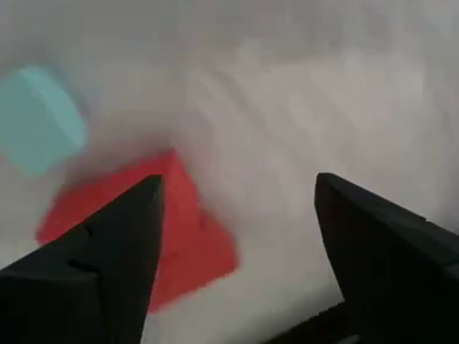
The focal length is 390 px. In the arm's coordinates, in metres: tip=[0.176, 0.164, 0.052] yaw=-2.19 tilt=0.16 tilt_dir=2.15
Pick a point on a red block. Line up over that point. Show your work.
Red block: pixel (174, 219)
Going straight down, the gripper lands at: (246, 101)
Gap right in the picture ≈ -0.028 m
Gap up in the picture ≈ -0.043 m
Picture right, in the arm's axes = (cos(yaw), sin(yaw)) = (cos(-2.19), sin(-2.19)) = (-0.580, -0.814)
Picture up, in the arm's axes = (-sin(yaw), cos(yaw)) = (0.814, -0.580)
Move = gap right × picture right + gap up × picture up = -0.028 × (-0.580, -0.814) + (-0.043) × (0.814, -0.580) = (-0.019, 0.048) m
Goal = tip + move = (0.176, 0.164) + (-0.019, 0.048) = (0.157, 0.212) m
Length of the move = √((-0.019)² + 0.048²) = 0.052 m
Lined up already (within 0.02 m)? 0.052 ≥ 0.02, so no
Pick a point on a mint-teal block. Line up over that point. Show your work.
Mint-teal block: pixel (26, 117)
Going straight down, the gripper lands at: (246, 101)
Gap right in the picture ≈ -0.096 m
Gap up in the picture ≈ -0.010 m
Picture right, in the arm's axes = (cos(yaw), sin(yaw)) = (cos(-2.19), sin(-2.19)) = (-0.580, -0.814)
Picture up, in the arm's axes = (-sin(yaw), cos(yaw)) = (0.814, -0.580)
Move = gap right × picture right + gap up × picture up = -0.096 × (-0.580, -0.814) + (-0.010) × (0.814, -0.580) = (0.048, 0.084) m
Goal = tip + move = (0.176, 0.164) + (0.048, 0.084) = (0.224, 0.248) m
Length of the move = √(0.048² + 0.084²) = 0.097 m
Lined up already (within 0.02 m)? 0.097 ≥ 0.02, so no
